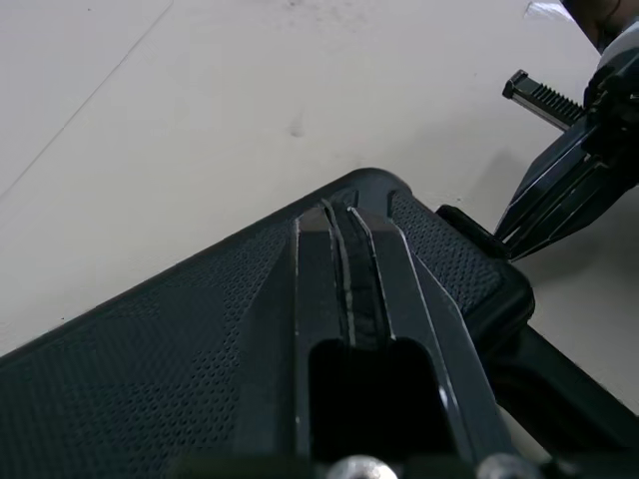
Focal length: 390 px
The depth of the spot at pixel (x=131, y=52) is 36.7cm.
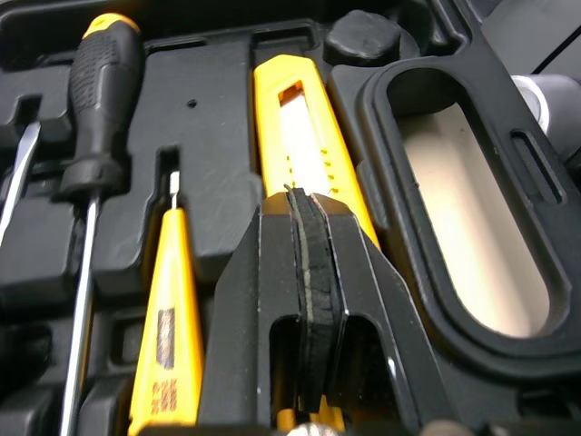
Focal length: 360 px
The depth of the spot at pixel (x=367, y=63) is 13.7cm.
